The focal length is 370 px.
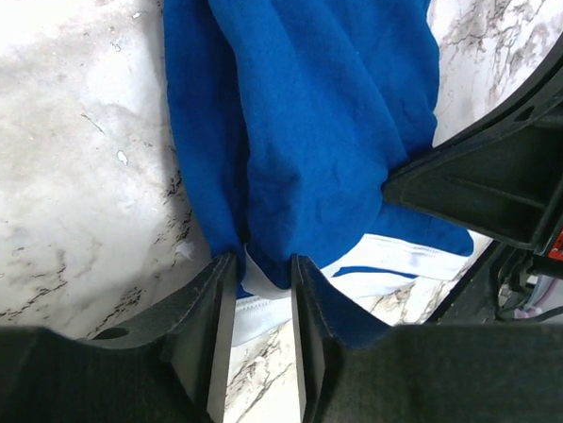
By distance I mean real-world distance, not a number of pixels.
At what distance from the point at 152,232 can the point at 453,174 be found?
15.1cm

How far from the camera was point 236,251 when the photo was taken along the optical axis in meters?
0.154

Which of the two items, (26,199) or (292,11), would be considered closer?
(26,199)

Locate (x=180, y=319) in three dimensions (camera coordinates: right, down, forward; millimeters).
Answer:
(-22, 24, 81)

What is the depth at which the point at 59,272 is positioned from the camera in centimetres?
12.1

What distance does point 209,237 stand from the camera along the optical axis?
5.79 inches

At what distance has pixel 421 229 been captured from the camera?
0.220 metres

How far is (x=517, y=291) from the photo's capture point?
40.0 centimetres

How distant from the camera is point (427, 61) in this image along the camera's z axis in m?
0.199

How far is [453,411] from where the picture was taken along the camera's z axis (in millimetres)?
29

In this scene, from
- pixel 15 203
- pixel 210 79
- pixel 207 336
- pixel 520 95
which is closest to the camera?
pixel 207 336

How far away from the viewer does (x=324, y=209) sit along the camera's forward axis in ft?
0.558

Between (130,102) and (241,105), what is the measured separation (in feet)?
0.134

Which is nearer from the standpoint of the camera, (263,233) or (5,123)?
(5,123)

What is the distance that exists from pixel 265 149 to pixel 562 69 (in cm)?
13.8

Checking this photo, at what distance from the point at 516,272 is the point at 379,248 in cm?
27.0

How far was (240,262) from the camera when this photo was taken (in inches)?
6.18

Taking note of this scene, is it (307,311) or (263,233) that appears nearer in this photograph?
(307,311)

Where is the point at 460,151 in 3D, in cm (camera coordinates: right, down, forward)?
(8.9, -3.0, 18.4)

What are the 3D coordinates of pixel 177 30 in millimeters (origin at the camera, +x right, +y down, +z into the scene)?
(-36, -62, 127)

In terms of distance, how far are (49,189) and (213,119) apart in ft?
0.199

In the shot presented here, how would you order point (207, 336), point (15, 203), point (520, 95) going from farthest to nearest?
point (520, 95), point (15, 203), point (207, 336)

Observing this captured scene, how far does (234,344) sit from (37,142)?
0.379 feet
